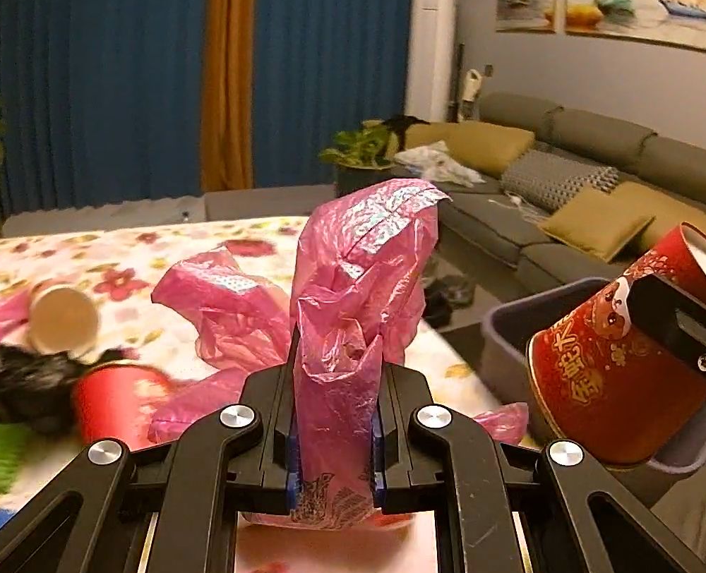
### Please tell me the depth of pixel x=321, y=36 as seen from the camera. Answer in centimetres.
277.0 centimetres.

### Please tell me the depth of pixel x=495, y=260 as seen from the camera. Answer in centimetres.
176.8 centimetres.

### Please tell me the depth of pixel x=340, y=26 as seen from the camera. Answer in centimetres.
278.6 centimetres.

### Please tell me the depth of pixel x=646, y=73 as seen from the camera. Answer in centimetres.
170.4 centimetres.

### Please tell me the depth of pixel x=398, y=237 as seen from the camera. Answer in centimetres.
11.0 centimetres.

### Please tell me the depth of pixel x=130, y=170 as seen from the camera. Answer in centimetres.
266.2 centimetres.

